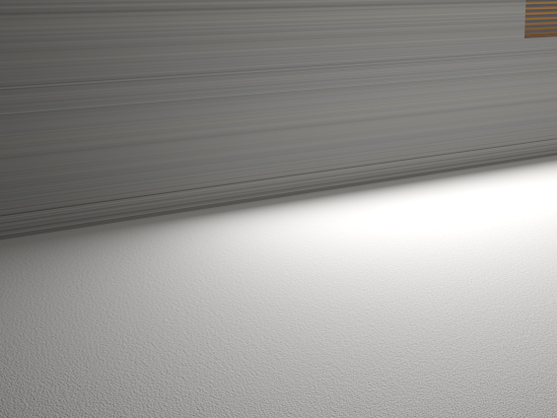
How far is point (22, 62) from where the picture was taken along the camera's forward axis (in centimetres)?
332

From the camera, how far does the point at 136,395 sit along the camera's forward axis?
2.29 metres

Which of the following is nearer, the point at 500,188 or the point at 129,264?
the point at 129,264

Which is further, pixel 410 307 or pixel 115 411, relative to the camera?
pixel 410 307

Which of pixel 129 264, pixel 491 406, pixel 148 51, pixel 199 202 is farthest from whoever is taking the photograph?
pixel 199 202

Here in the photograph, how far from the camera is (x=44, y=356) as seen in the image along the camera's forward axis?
2.51 meters

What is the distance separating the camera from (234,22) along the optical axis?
368 cm

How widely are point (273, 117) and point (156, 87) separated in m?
0.57

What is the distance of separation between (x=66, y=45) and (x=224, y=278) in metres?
1.12

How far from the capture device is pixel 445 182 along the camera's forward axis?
4.23 m

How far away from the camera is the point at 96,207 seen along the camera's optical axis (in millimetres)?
3614

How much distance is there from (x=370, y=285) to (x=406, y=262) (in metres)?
0.26

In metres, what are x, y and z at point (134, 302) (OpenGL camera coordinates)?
(-0.45, -0.29, -2.86)

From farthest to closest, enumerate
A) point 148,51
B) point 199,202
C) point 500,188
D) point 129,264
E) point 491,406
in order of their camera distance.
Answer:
point 500,188, point 199,202, point 148,51, point 129,264, point 491,406

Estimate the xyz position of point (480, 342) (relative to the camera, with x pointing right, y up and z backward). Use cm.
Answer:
(58, -38, -255)

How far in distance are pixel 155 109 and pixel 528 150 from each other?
2.15 meters

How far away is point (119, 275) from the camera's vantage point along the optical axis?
3090 millimetres

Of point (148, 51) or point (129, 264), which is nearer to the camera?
point (129, 264)

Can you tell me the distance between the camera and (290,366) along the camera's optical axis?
7.97ft

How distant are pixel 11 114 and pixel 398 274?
5.16 feet

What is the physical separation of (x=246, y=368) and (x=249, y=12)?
5.90 ft

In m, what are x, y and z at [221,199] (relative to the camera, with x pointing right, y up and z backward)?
(-0.25, 0.04, -3.87)

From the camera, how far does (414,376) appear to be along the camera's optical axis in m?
2.36
